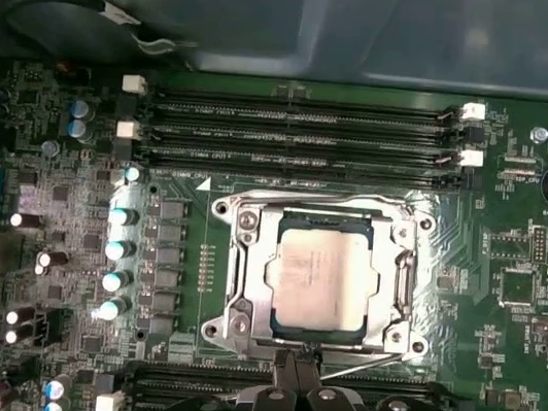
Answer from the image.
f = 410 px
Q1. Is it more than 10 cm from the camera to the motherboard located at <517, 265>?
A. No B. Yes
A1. B

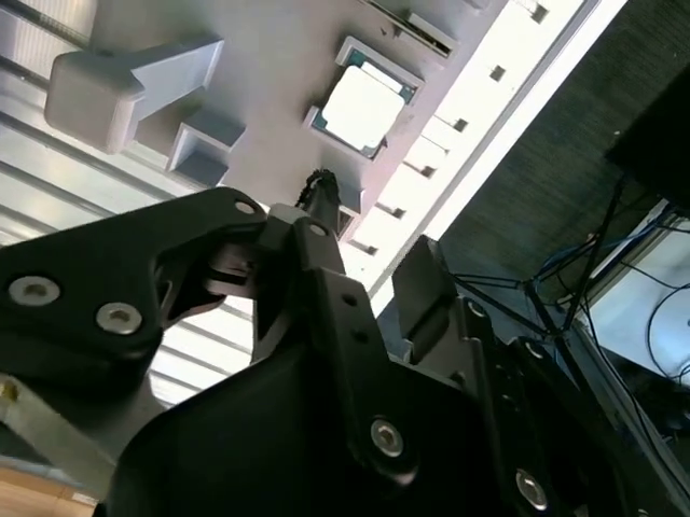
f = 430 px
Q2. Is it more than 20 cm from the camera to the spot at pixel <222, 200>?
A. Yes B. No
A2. B

